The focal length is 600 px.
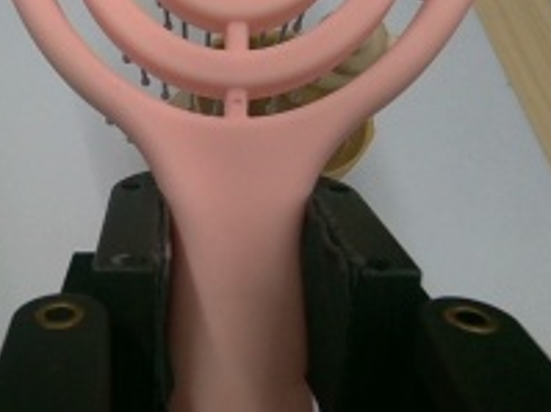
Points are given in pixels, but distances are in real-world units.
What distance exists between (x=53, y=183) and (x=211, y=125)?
0.670 ft

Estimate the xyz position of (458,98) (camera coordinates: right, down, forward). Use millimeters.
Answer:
(105, -64, 372)

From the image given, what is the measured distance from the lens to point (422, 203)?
1.126 ft

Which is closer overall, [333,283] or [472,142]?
[333,283]

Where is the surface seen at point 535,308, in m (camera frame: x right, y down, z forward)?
(0.136, 0.054, 0.354)

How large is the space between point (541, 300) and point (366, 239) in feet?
1.013

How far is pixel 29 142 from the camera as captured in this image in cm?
26.8

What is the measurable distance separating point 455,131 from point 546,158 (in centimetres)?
6.2

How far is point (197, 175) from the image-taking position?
0.280ft

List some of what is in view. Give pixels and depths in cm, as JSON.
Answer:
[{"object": "handle", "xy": [233, 300], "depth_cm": 8.4}]

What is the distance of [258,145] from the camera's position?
0.087 meters

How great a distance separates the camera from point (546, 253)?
14.37 inches

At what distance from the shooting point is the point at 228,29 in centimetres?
8.9

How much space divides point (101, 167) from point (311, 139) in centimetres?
21.0

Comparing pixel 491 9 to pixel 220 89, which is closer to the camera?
pixel 220 89

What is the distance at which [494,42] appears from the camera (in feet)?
1.397

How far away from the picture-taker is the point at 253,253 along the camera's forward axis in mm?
86
